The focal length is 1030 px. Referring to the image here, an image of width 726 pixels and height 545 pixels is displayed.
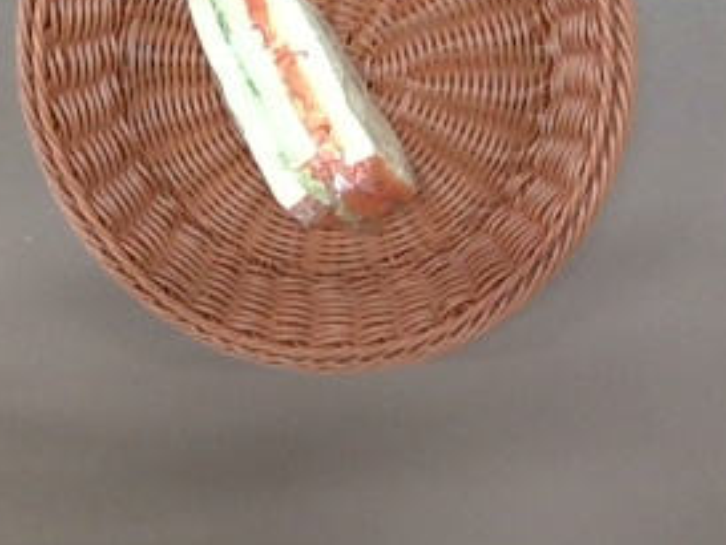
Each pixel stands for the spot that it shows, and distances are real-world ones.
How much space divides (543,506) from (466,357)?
10.7cm

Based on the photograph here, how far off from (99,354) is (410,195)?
0.685 ft

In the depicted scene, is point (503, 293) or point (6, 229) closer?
point (503, 293)

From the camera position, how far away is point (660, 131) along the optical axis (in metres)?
0.55

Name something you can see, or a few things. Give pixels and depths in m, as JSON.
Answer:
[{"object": "basket", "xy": [485, 144], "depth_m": 0.547}, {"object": "sandwich", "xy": [301, 81], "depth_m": 0.459}]

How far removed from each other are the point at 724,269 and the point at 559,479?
155 mm

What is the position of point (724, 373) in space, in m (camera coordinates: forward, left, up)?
(0.583, -0.209, -0.058)

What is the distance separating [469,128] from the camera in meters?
0.55

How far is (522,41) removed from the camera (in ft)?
1.75

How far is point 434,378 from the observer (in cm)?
59.5

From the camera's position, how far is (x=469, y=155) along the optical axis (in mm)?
549

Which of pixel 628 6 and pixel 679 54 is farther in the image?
pixel 679 54

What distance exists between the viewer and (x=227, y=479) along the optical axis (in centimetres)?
61.8

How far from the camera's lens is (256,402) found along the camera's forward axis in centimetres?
60.5

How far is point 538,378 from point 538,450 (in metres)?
0.04

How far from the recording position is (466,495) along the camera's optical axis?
612mm

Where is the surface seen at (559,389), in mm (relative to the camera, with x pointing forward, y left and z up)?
(591, -115, -68)

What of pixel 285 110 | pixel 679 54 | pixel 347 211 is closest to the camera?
pixel 285 110
